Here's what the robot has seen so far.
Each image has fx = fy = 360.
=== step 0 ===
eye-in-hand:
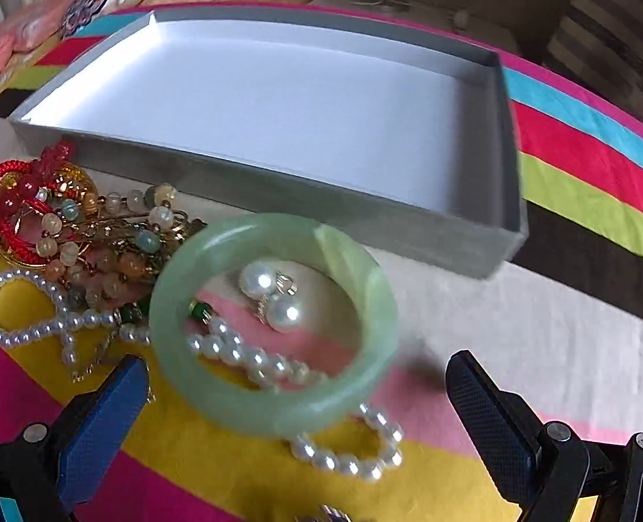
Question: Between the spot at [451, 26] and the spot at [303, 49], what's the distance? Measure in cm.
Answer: The straight-line distance between the spot at [451, 26] and the spot at [303, 49] is 62.9 cm.

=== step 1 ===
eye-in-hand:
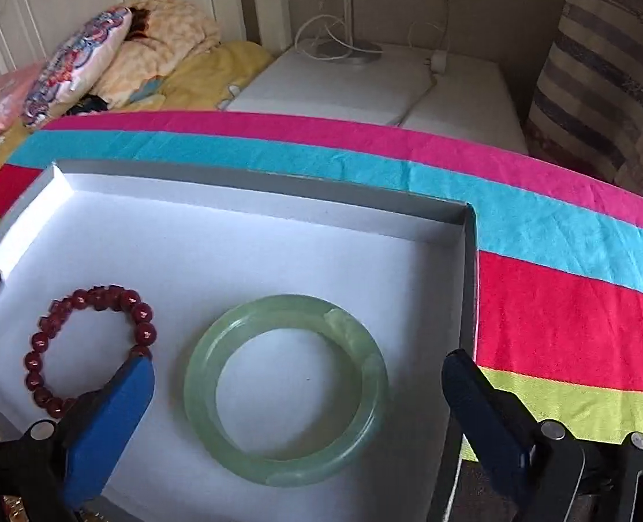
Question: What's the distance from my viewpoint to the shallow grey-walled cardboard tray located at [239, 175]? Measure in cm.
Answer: From the viewpoint of this photo, the shallow grey-walled cardboard tray located at [239, 175] is 18.2 cm away.

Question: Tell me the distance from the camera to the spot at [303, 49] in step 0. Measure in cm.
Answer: From the lens, the spot at [303, 49] in step 0 is about 22.9 cm away.

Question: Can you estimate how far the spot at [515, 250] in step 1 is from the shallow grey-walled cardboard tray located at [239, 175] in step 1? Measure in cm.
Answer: The distance separating the shallow grey-walled cardboard tray located at [239, 175] in step 1 and the spot at [515, 250] in step 1 is roughly 15.9 cm.

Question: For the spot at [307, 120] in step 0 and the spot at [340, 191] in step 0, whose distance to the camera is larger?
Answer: Between the spot at [307, 120] in step 0 and the spot at [340, 191] in step 0, the one lying at greater depth is the spot at [307, 120] in step 0.

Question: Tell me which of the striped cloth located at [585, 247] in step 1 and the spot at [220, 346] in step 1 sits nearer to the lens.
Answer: Measured from the camera, the closer of the striped cloth located at [585, 247] in step 1 and the spot at [220, 346] in step 1 is the spot at [220, 346] in step 1.

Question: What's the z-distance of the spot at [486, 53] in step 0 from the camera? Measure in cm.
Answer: The spot at [486, 53] in step 0 is at a depth of 19.6 cm.

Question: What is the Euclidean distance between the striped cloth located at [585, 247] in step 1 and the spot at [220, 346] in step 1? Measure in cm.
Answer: The distance from the striped cloth located at [585, 247] in step 1 to the spot at [220, 346] in step 1 is 21.9 cm.

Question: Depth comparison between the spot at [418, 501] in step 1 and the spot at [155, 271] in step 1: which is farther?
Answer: Between the spot at [155, 271] in step 1 and the spot at [418, 501] in step 1, the one that lies farther from the camera is the spot at [155, 271] in step 1.

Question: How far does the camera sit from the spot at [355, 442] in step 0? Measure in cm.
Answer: The camera depth at the spot at [355, 442] in step 0 is 10.2 cm.

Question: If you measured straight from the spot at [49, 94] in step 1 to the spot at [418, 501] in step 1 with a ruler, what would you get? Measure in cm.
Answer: From the spot at [49, 94] in step 1 to the spot at [418, 501] in step 1 it is 86.2 cm.

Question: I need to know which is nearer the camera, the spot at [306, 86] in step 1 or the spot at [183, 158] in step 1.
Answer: From the camera's viewpoint, the closer of the spot at [306, 86] in step 1 and the spot at [183, 158] in step 1 is the spot at [183, 158] in step 1.

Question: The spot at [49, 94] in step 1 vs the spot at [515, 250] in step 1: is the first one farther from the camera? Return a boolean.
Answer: True

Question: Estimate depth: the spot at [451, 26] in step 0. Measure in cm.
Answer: In camera coordinates, the spot at [451, 26] in step 0 has a depth of 63.4 cm.

